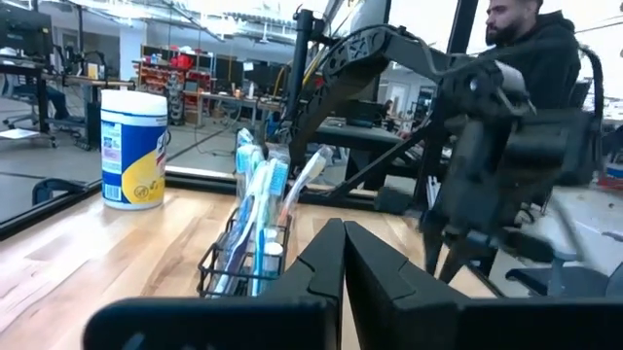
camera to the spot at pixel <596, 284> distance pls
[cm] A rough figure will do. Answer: 132 cm
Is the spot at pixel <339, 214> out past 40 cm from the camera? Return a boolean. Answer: true
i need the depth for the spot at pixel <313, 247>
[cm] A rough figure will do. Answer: 8 cm
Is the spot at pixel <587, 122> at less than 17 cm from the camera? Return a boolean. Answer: false
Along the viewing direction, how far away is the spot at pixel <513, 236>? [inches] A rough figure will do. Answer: 13 in
